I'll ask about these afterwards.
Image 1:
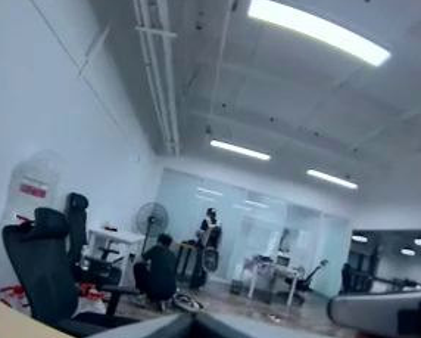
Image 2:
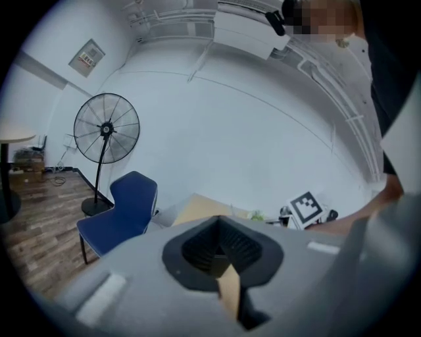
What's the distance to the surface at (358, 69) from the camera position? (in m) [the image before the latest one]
That's 3.0 m.

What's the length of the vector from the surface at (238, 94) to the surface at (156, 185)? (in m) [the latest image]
Roughly 1.4 m in a straight line.

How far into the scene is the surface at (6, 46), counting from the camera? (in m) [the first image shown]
It's 0.9 m away.

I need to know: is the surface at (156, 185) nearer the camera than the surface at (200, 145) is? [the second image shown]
yes

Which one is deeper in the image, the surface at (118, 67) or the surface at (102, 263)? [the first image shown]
I'd go with the surface at (118, 67).

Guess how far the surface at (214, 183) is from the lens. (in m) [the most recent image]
1.1 m, roughly.

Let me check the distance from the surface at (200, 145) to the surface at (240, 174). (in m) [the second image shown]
That's roughly 0.6 m.

